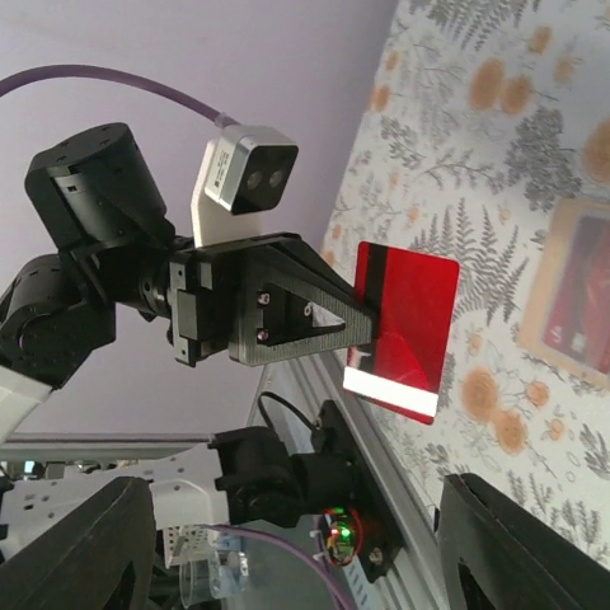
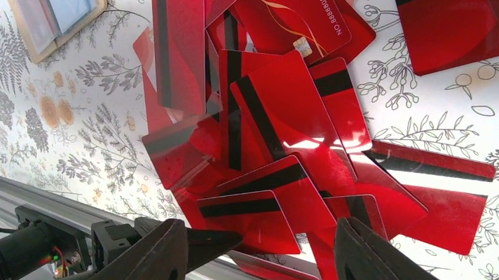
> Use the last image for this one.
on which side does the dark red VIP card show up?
right
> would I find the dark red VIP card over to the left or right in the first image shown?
right
